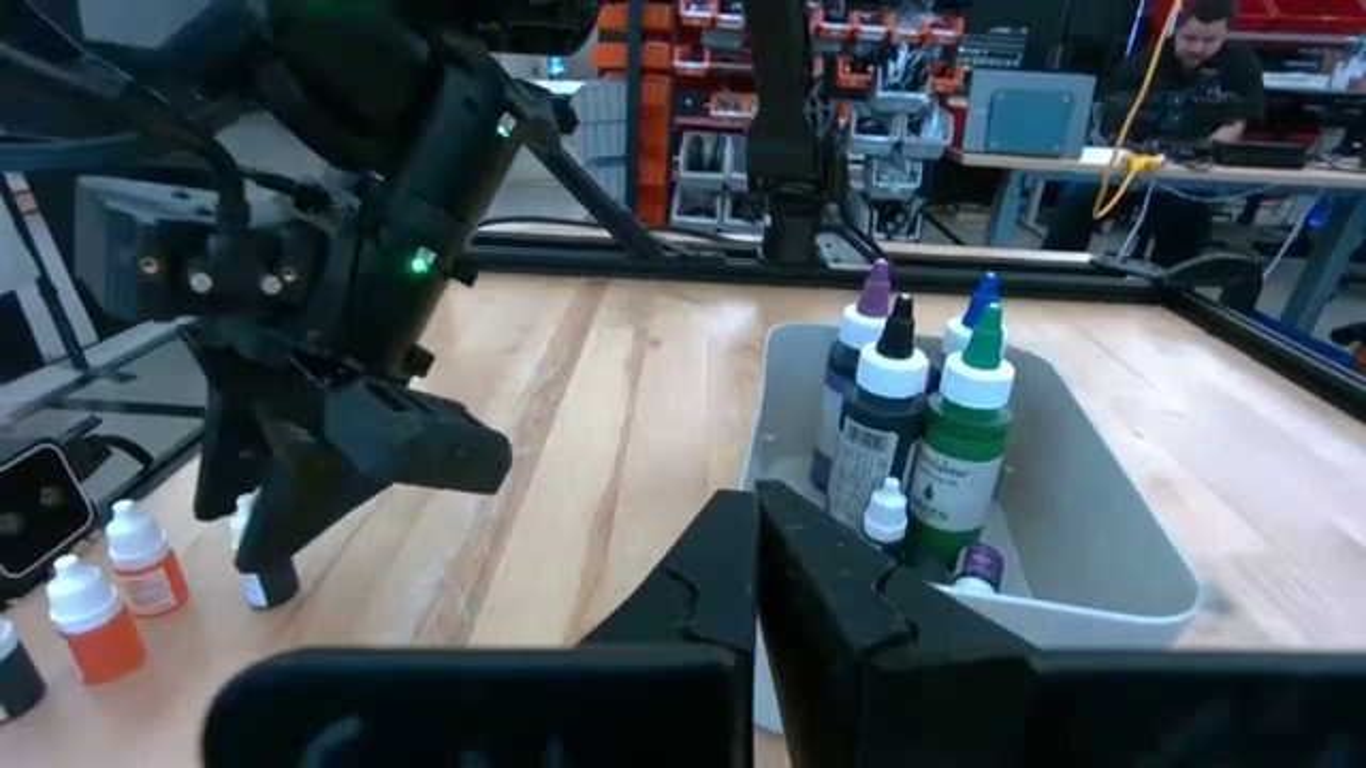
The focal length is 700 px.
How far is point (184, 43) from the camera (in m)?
0.177
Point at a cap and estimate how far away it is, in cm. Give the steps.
Position in the image: (135, 534)
Endpoints: (131, 503), (139, 560)
Apparent span = √((139 - 131)² + (560 - 503)²) = 58 px
Real span ≈ 2.2 cm
Depth = focal length × real span / apparent span = 700 × 2.2 / 58 = 26.6 cm
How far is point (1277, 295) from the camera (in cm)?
280.1
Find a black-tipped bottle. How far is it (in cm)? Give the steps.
Position in the image: (884, 404)
Endpoints: (847, 401), (922, 425)
Apparent span = √((922 - 847)² + (425 - 401)²) = 79 px
Real span ≈ 3.2 cm
Depth = focal length × real span / apparent span = 700 × 3.2 / 79 = 28.4 cm
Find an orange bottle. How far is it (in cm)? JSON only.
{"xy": [88, 611], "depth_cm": 23.4}
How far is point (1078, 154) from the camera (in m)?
2.061
